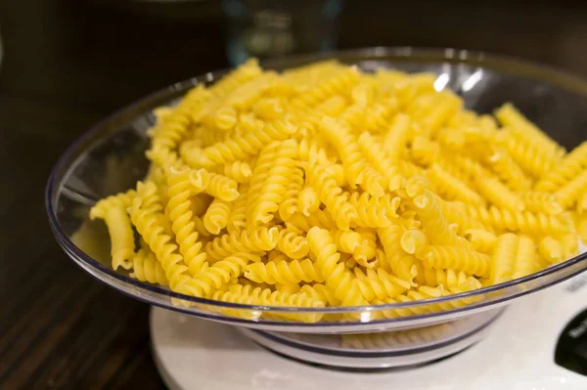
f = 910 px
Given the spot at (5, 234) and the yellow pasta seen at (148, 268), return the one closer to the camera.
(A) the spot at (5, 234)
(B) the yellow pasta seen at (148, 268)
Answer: (B) the yellow pasta seen at (148, 268)
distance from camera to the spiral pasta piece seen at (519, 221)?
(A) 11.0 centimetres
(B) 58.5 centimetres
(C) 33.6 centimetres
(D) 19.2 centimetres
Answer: (C) 33.6 centimetres
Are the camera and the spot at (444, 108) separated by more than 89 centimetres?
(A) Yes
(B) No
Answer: (B) No
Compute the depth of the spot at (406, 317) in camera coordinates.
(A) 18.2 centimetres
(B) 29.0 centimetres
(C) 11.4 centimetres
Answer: (B) 29.0 centimetres
